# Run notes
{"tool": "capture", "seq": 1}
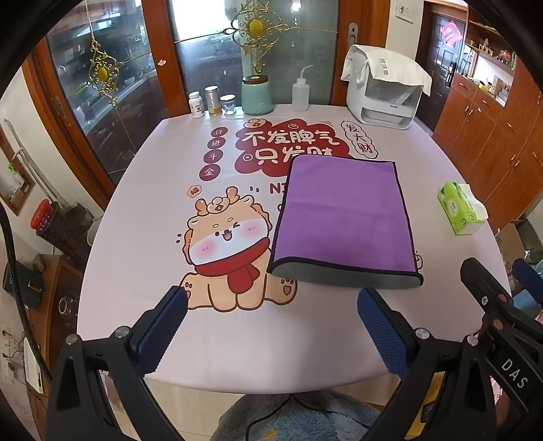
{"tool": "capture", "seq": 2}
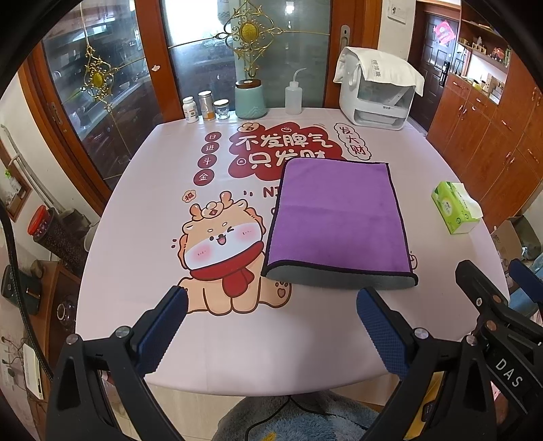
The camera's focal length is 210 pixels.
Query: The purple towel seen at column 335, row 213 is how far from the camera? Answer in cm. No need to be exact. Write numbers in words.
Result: Forty-three centimetres.
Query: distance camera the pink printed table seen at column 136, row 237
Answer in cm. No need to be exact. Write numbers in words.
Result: Forty-one centimetres.
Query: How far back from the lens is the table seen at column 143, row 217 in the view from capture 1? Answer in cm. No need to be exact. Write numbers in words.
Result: Forty-four centimetres.
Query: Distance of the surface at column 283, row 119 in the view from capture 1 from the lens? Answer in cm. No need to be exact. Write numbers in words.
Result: Sixty-five centimetres.
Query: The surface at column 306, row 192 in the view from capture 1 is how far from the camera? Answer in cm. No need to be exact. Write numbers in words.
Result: Forty-five centimetres.
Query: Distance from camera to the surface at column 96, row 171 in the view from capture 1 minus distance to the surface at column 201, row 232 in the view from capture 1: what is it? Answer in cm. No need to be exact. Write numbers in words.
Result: Fifty-three centimetres.
